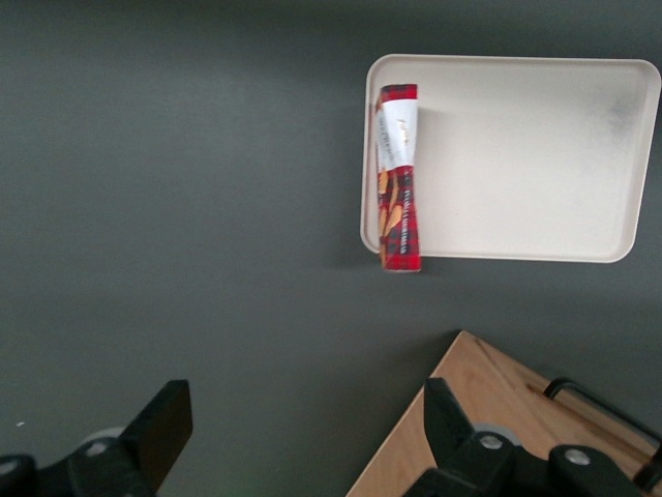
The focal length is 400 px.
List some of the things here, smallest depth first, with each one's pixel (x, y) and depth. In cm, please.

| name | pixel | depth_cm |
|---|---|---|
| red shortbread packet | [396, 105] | 44.1 |
| white rectangular tray | [524, 158] | 54.4 |

